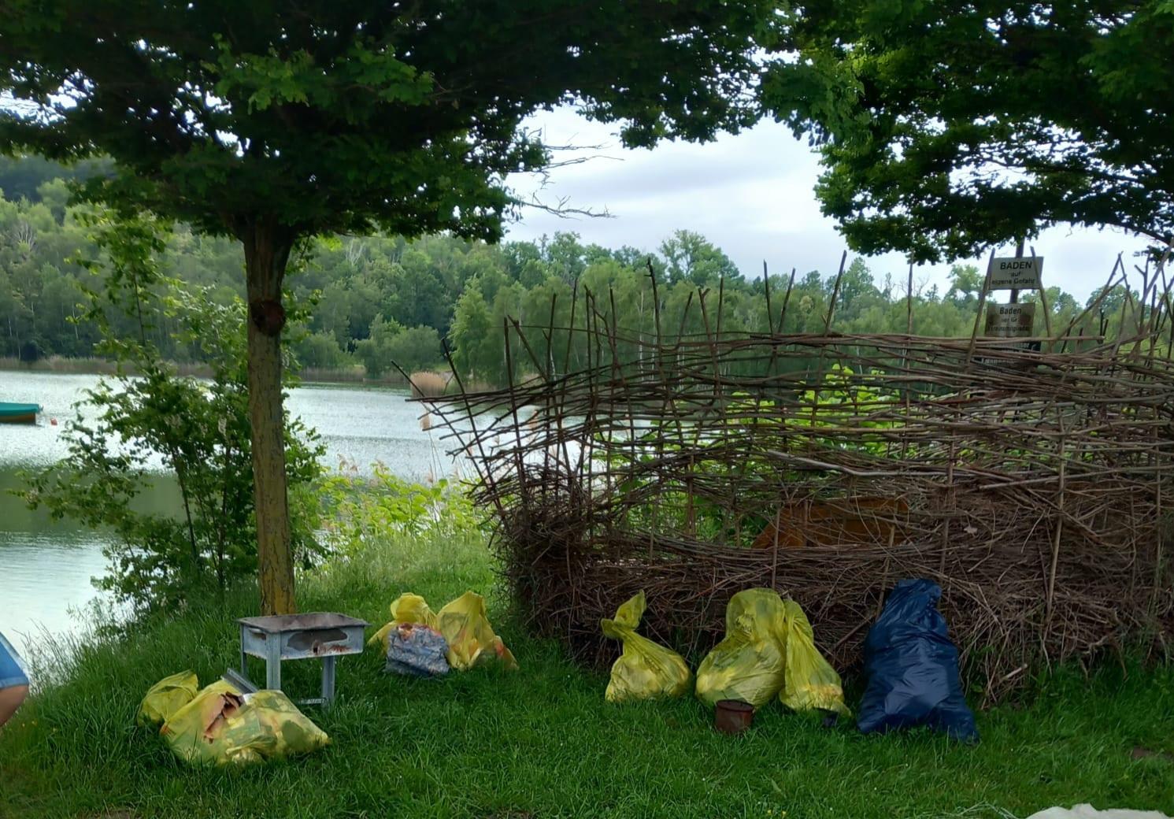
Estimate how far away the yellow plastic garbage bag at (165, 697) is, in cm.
419.9
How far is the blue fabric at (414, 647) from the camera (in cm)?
499.6
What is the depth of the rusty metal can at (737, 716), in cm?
441.4
